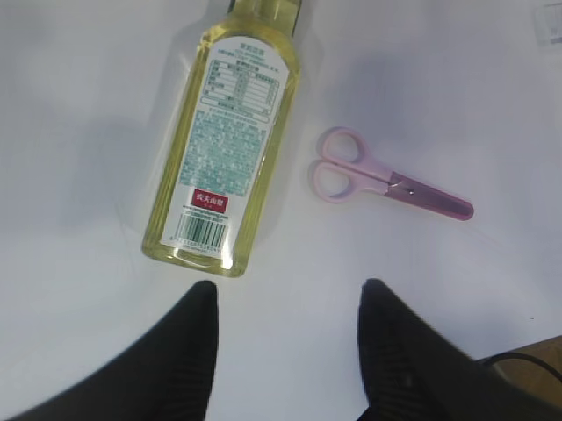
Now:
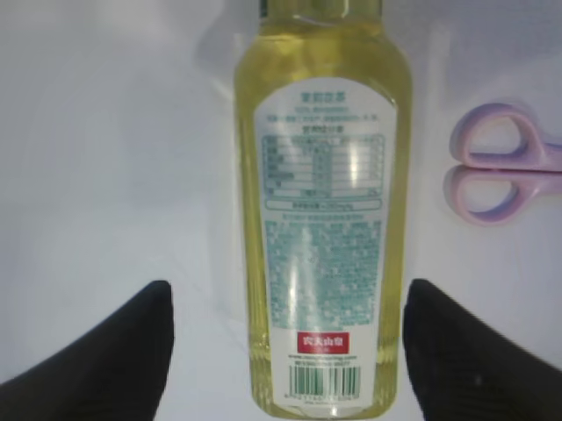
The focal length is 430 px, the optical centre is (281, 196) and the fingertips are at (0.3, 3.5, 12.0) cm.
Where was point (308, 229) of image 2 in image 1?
[223, 120]
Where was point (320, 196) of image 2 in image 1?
[235, 102]
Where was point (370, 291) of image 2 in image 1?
[248, 174]
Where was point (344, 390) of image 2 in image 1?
[213, 242]
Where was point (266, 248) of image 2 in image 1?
[192, 127]
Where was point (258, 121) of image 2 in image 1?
[212, 50]
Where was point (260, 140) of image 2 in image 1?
[210, 61]
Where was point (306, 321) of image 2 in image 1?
[203, 182]
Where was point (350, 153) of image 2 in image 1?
[259, 84]
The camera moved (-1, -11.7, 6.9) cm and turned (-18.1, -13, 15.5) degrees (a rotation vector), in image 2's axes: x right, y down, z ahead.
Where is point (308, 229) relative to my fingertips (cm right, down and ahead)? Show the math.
In image 1: (223, 120)
Lens distortion: small
Without the rotation = (223, 120) rotated by (18.1, 13, -15.5) degrees = (280, -23)
Disparity in y = -23 − 229 = -252 px
Pixels from centre = -23 − 196 = -219 px
Depth = (focal length × move down − pixels from centre × move ahead) / disparity = (430 × (-11.7) − (-219) × 6.9) / (-252) = (-5031 − (-1511.1)) / (-252) = -3519.9 / (-252) = 14.0 cm
Right of the camera = (x − centre x) × depth / focal length = (308 − 281) × 14.0 / 430 = 0.9 cm
Down from the camera = (y − centre y) × depth / focal length = (229 − 196) × 14.0 / 430 = 1.1 cm
Offset = (right, down, depth) − fingertips = (0.9, 1.1, 14.0) − (0.3, 3.5, 12.0) = (0.6, -2.4, 2.0) cm
Between the fingers? no
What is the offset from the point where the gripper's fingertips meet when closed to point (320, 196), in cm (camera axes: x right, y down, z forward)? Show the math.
In image 1: (235, 102)
Lens distortion: small
Without the rotation = (235, 102) rotated by (18.1, 13, -15.5) degrees = (287, -50)
Disparity in y = -50 − 196 = -246 px
Pixels from centre = -50 − 196 = -246 px
Depth = (focal length × move down − pixels from centre × move ahead) / disparity = (430 × (-11.7) − (-246) × 6.9) / (-246) = (-5031 − (-1697.4)) / (-246) = -3333.6 / (-246) = 13.6 cm
Right of the camera = (x − centre x) × depth / focal length = (320 − 281) × 13.6 / 430 = 1.2 cm
Down from the camera = (y − centre y) × depth / focal length = (196 − 196) × 13.6 / 430 = 0.0 cm
Offset = (right, down, depth) − fingertips = (1.2, 0.0, 13.6) − (0.3, 3.5, 12.0) = (0.9, -3.5, 1.6) cm
Between the fingers? no
